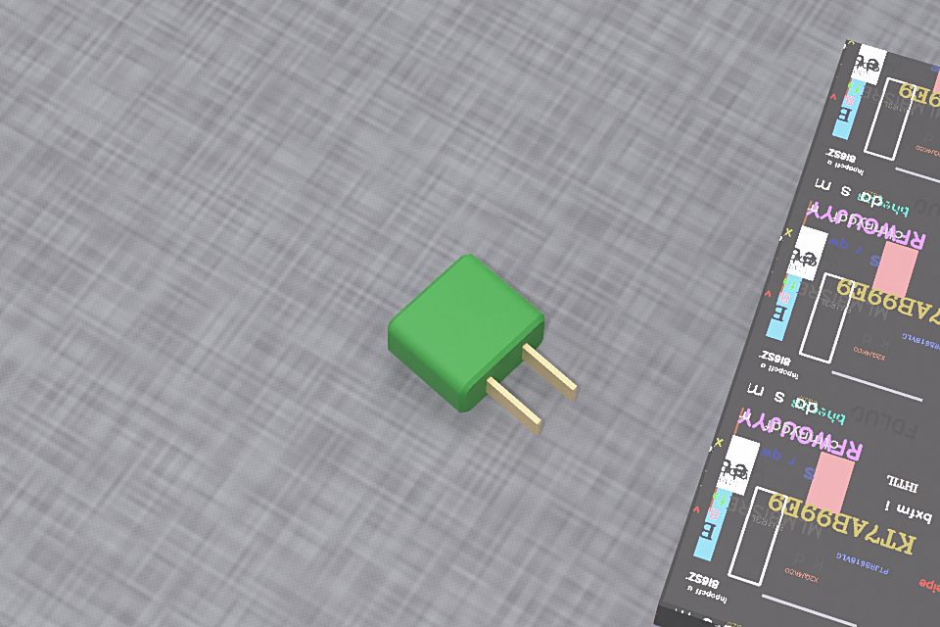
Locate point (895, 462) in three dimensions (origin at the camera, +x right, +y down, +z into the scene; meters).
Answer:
(0.092, 0.032, 0.530)

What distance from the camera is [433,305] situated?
596 mm

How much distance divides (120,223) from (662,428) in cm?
14.7

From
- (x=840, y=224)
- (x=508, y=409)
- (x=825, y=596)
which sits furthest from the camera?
(x=508, y=409)

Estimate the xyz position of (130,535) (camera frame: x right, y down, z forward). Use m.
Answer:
(-0.081, 0.053, 0.583)

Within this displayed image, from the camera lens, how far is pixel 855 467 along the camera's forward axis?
529mm

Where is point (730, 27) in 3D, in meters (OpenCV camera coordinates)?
(0.070, -0.076, 0.655)

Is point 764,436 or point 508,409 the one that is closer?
point 764,436

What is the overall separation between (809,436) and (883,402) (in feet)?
0.062

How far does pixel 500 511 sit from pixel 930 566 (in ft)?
0.374

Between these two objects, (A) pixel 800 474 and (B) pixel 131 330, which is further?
(B) pixel 131 330

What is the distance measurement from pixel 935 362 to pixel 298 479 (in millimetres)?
155

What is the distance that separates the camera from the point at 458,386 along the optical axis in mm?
587

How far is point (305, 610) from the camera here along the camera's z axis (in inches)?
22.64

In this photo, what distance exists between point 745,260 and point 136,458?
0.161m

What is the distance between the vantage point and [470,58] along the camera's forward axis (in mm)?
648

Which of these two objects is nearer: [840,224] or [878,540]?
[878,540]

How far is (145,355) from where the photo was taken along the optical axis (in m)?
0.606

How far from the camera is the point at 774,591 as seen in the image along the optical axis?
1.691 ft

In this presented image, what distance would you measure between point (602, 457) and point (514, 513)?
26 mm

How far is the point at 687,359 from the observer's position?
23.94 inches

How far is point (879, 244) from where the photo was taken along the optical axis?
55.5cm

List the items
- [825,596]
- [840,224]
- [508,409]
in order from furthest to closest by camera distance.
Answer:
[508,409] > [840,224] > [825,596]
